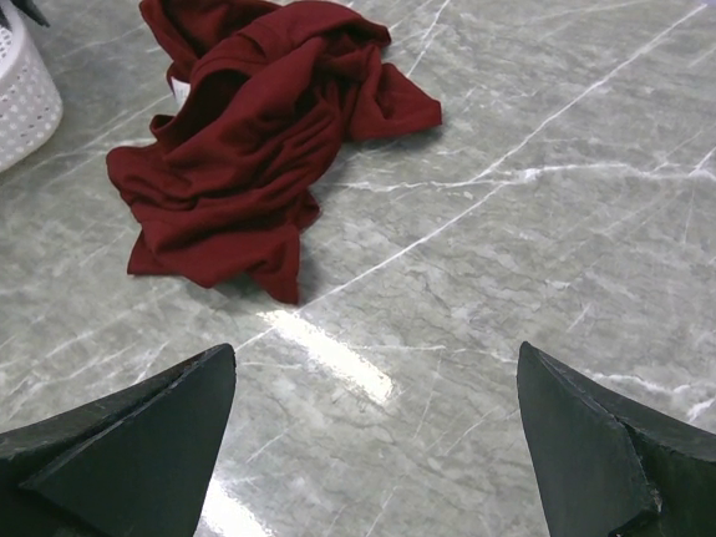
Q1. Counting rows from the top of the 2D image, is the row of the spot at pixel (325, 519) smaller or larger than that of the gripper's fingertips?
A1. The row number is larger for the spot at pixel (325, 519).

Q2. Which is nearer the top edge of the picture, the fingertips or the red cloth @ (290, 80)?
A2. The red cloth @ (290, 80) is nearer the top of the picture than the fingertips.

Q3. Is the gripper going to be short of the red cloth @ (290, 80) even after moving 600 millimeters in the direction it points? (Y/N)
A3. N

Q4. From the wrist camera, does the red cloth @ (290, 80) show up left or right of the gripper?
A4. The answer is left.

